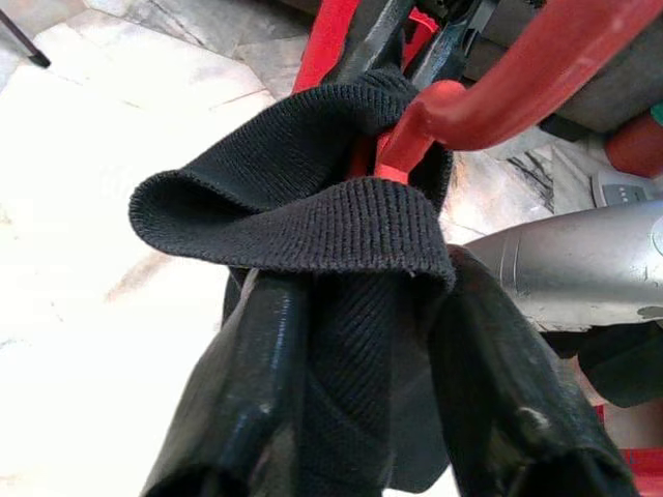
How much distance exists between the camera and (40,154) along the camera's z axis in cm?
84.2

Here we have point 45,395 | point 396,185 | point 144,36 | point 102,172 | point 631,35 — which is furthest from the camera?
point 144,36

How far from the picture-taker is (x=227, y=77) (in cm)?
104.4

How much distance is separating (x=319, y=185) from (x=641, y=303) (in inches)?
10.25

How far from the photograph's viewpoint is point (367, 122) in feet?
0.30

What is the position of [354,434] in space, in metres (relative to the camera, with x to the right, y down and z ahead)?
(0.004, 0.036, 0.078)

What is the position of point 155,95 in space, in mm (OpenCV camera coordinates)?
(-414, -349, 966)

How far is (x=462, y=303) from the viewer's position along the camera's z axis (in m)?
0.07

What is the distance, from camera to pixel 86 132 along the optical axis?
886 millimetres

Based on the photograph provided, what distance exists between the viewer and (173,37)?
41.31 inches

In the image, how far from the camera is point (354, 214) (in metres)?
0.07

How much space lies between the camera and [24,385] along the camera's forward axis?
671 millimetres

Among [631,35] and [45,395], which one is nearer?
[631,35]

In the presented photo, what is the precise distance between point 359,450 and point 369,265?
0.127ft

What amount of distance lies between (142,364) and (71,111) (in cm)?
57.6

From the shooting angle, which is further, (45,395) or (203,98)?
(203,98)

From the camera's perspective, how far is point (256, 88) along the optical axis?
1.06 meters

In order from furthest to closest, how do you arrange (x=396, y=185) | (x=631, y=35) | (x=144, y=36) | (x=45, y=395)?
(x=144, y=36) > (x=45, y=395) > (x=396, y=185) > (x=631, y=35)

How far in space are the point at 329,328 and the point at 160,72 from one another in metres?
1.09

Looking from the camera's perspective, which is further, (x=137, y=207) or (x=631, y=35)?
(x=137, y=207)

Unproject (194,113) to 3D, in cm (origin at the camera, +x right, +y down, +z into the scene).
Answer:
(-32.7, -31.0, 97.3)

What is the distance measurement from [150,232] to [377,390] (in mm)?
54

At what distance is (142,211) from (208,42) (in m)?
1.15
